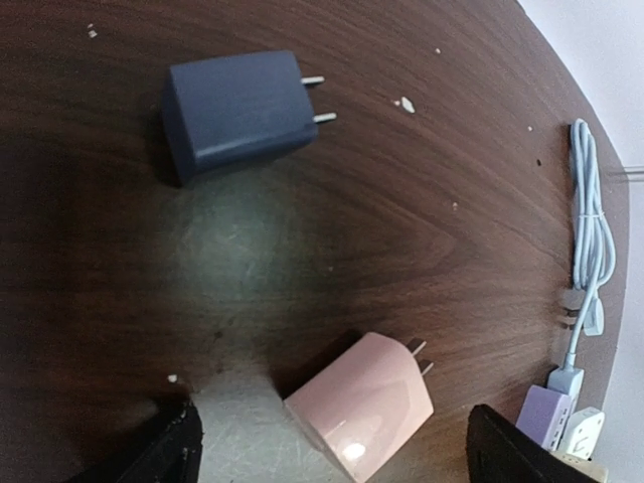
Input: Would a person facing the camera see the plug at (237, 108) to the left of the pink socket adapter at (365, 405)?
1) yes 2) no
Output: 2)
Input: Looking from the camera, should the label 'the purple power strip at (544, 415) is on the left of the pink socket adapter at (365, 405)' be rejected?
1) no 2) yes
Output: 2)
Input: To keep a tool well away from the plug at (237, 108), on which side of the purple power strip at (544, 415) should it wait, left or right in the image?
1) right 2) left
Output: 1)
